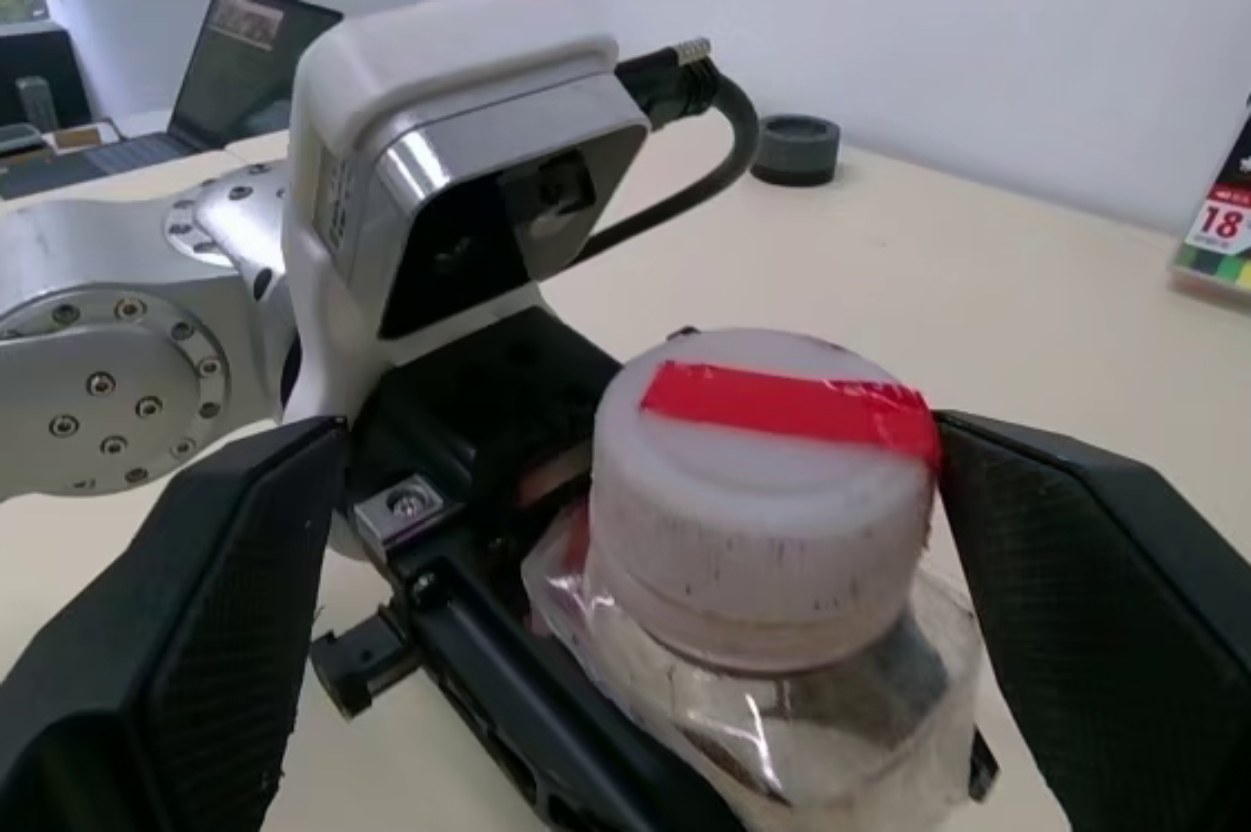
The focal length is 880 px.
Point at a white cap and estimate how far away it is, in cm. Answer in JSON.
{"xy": [760, 550], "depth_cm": 9.0}
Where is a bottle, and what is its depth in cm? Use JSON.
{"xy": [733, 583], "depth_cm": 9.3}
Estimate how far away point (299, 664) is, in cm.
8.3
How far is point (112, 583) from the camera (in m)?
0.066
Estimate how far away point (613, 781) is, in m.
0.109
